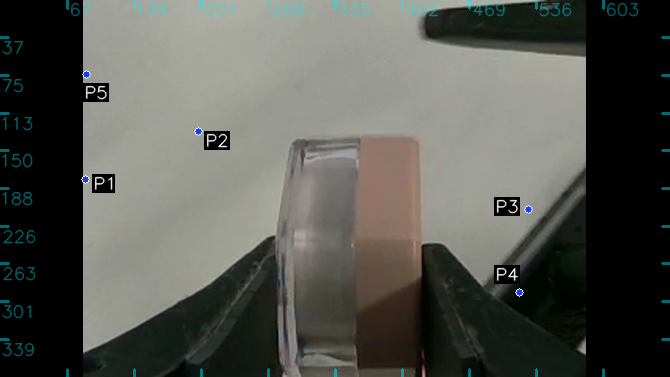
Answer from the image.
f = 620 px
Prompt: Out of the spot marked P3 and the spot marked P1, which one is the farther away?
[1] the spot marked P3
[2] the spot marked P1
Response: 1

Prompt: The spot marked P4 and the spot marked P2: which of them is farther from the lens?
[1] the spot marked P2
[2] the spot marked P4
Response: 2

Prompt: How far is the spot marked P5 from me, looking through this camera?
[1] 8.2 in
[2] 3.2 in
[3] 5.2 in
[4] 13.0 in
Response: 4

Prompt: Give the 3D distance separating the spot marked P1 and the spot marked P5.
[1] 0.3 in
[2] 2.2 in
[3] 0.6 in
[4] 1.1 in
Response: 2

